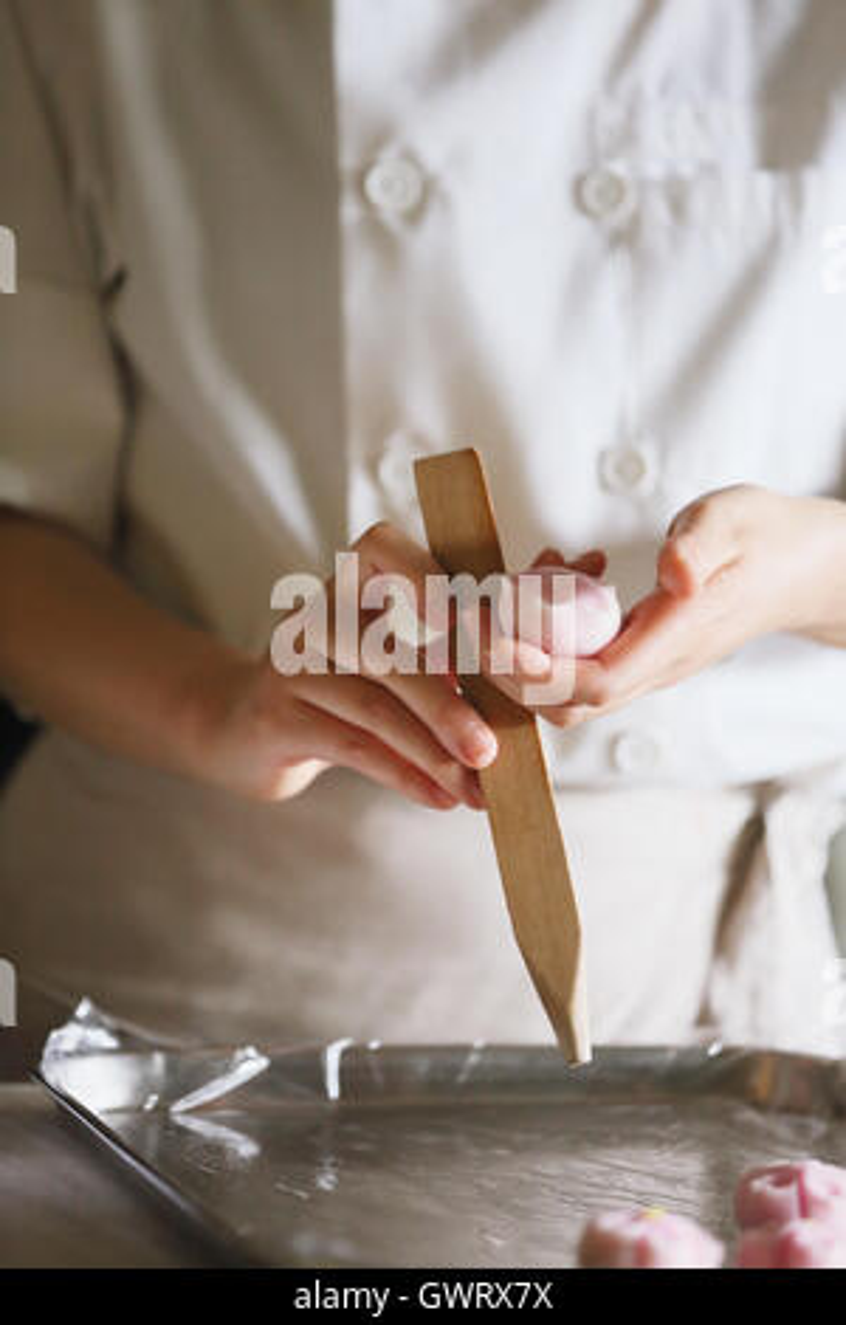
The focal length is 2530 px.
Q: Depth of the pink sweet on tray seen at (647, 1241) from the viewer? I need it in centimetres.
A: It's about 80 centimetres away.
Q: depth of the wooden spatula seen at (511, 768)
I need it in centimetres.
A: About 94 centimetres from the camera.
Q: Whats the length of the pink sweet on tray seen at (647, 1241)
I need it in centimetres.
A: Probably 5 centimetres.
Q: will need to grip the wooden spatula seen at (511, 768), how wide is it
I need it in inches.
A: It measures about 1 inch.
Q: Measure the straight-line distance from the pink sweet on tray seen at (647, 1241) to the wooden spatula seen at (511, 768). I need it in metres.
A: Estimated: 0.20 metres.
